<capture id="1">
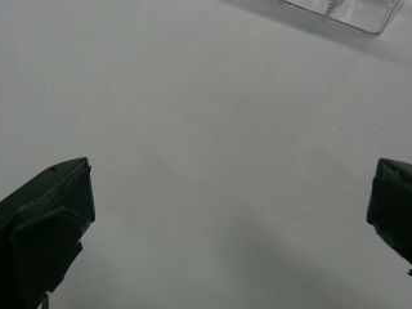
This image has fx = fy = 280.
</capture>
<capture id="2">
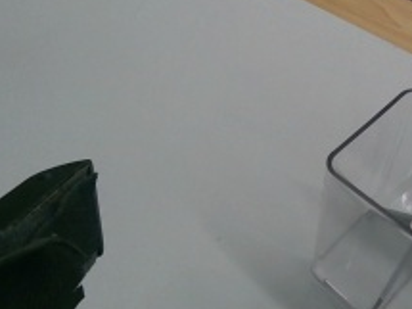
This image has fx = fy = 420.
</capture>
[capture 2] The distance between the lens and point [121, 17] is 405 mm.
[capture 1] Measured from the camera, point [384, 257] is 141 mm away.
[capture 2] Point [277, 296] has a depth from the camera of 226 mm.
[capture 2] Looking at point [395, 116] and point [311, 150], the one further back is point [311, 150].
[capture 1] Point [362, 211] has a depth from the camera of 153 mm.
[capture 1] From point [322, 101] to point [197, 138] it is 89 mm.
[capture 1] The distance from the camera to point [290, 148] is 174 mm.
